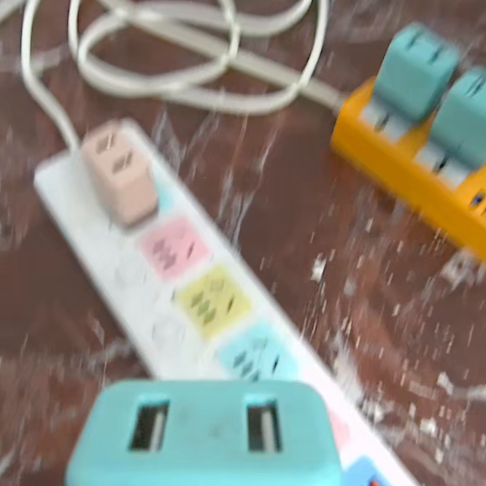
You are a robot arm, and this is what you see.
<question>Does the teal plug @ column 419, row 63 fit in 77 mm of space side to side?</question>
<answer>yes</answer>
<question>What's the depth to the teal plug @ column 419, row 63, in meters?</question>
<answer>Somewhere near 0.313 m.</answer>
